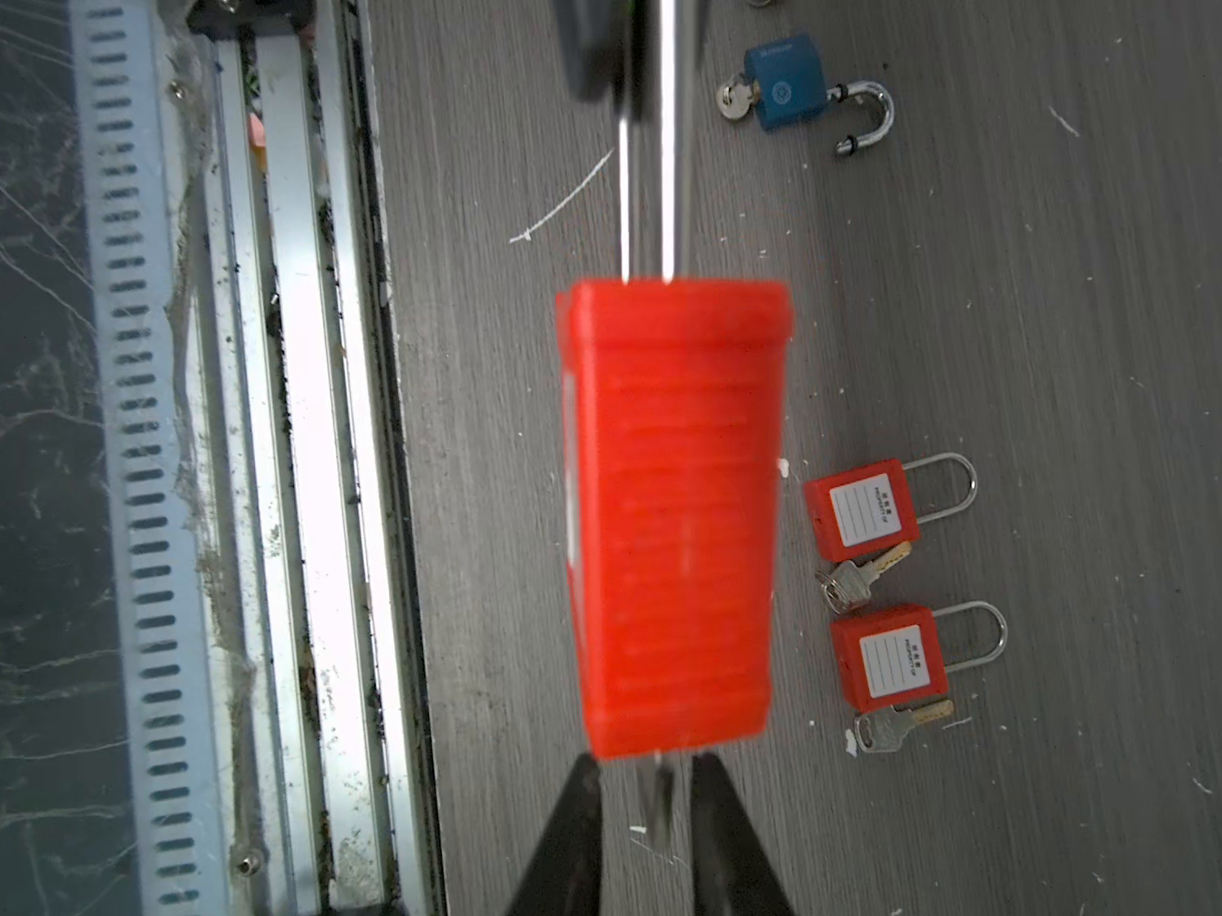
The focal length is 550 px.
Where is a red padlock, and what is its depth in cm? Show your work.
Pixel: (858, 503)
Opposite edges: (882, 461), (905, 540)
Size in pixels = √((905 - 882)² + (540 - 461)²) = 82 px
Real size ≈ 3.8 cm
Depth = focal length · real size / size in pixels = 550 · 3.8 / 82 = 25.5 cm
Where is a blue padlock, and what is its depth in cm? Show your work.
Pixel: (781, 64)
Opposite edges: (759, 90), (822, 70)
Size in pixels = √((822 - 759)² + (90 - 70)²) = 66 px
Real size ≈ 3.5 cm
Depth = focal length · real size / size in pixels = 550 · 3.5 / 66 = 29.2 cm
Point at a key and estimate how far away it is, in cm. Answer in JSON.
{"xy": [847, 581], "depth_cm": 28.4}
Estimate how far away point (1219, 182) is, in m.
0.31
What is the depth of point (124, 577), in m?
0.26
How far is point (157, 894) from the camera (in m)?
0.26
